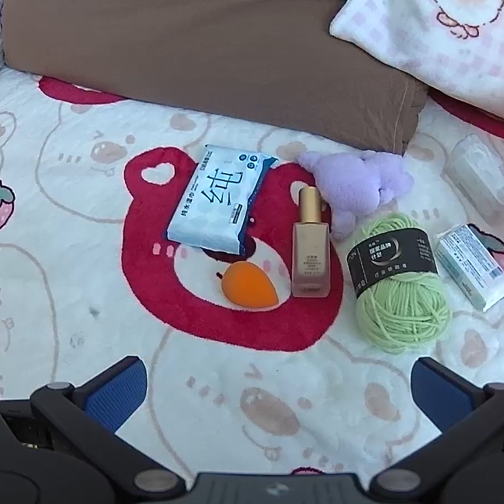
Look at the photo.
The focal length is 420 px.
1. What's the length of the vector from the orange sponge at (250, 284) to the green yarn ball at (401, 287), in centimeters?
13.1 cm.
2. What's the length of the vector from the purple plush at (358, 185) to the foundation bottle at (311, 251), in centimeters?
8.6 cm.
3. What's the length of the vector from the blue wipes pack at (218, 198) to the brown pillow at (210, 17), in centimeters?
21.8 cm.
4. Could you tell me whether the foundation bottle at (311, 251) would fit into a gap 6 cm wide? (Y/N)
Y.
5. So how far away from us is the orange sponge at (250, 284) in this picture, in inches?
14.4 in.
